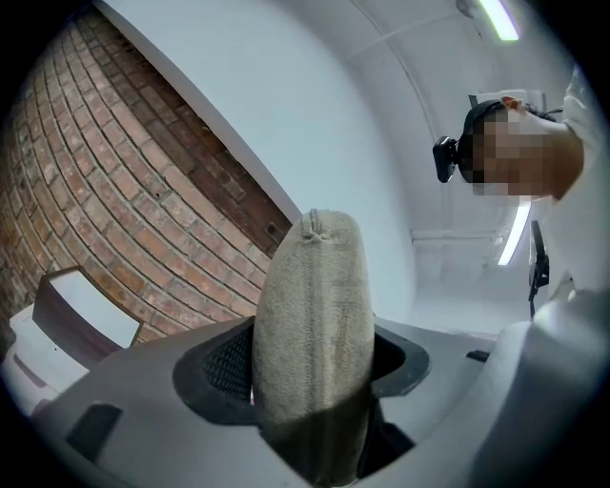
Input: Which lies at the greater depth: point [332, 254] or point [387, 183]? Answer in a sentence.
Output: Point [387, 183] is more distant.
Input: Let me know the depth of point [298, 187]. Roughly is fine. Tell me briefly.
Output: Depth: 44 centimeters.
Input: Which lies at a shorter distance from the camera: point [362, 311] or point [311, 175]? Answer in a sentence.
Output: It's point [362, 311].
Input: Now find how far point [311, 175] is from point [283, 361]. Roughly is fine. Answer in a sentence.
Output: The distance is about 51 centimeters.
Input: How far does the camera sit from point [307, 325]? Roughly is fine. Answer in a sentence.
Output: Point [307, 325] sits about 7 centimeters away.
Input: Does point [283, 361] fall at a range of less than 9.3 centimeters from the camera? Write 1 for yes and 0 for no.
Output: 1
